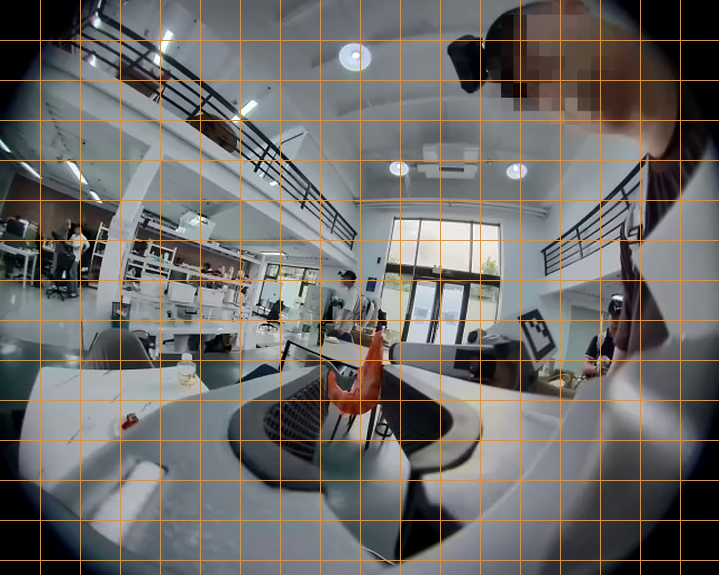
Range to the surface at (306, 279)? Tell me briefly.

That's 21.0 feet.

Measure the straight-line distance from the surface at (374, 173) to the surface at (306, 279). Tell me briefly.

Looks like 14.9 feet.

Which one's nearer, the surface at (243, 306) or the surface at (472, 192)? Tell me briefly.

That would be the surface at (243, 306).

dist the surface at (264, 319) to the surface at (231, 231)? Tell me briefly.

Around 11.2 feet.

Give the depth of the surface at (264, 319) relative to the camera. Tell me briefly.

19.5 feet.

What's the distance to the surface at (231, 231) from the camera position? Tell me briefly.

Approximately 13.2 feet.

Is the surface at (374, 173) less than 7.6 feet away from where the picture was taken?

No.

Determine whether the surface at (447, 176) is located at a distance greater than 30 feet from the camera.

No.

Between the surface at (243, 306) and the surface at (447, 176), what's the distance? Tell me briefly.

19.1 feet or so.

